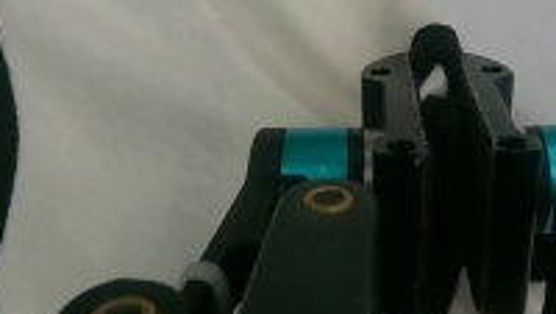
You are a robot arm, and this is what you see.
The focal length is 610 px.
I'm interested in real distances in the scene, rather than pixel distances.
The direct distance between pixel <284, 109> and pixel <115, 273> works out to 4.3 cm.
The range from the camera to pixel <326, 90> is 12.3 cm.
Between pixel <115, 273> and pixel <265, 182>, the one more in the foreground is pixel <265, 182>.
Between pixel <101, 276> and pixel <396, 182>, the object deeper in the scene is pixel <101, 276>.
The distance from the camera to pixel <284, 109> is 12.2 cm.
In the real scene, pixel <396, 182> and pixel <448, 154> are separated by 1.6 cm, point to point.
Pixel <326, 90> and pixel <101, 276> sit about 5.4 cm from each other.
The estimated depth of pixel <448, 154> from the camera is 9.0 cm.
